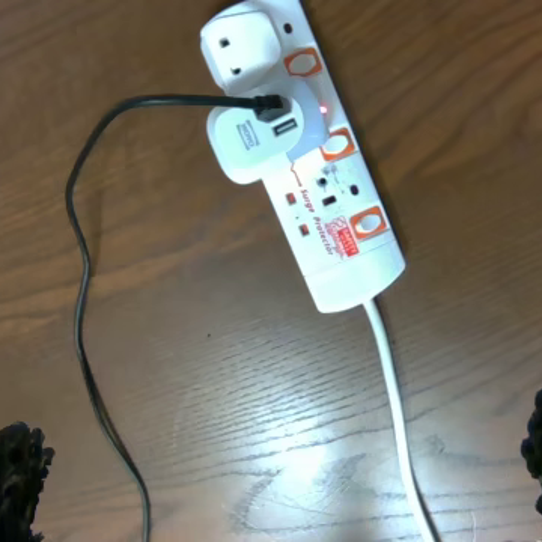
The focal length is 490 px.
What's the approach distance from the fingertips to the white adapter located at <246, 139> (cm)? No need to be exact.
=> 22
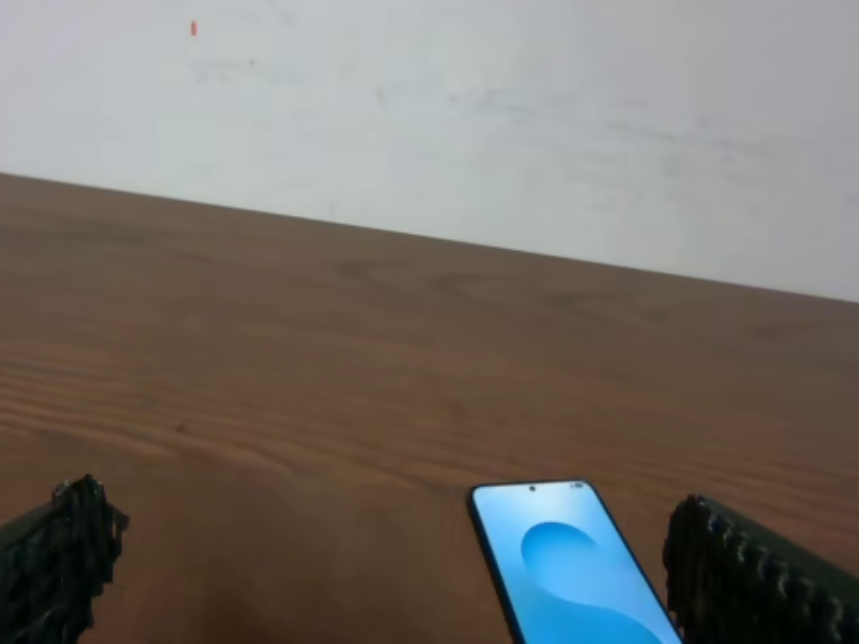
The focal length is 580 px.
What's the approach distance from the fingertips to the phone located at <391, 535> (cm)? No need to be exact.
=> 14
